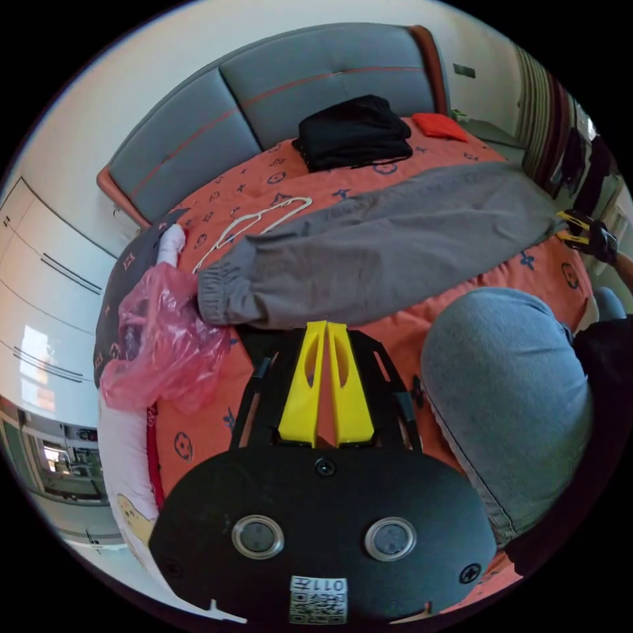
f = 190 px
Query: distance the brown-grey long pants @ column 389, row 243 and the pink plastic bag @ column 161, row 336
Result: The distance is about 0.476 m.
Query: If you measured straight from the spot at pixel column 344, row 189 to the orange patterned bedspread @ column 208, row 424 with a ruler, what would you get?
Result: roughly 0.724 m
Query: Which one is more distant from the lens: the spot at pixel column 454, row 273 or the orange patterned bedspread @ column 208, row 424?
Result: The orange patterned bedspread @ column 208, row 424 is deeper.
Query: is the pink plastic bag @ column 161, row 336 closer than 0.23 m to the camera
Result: No
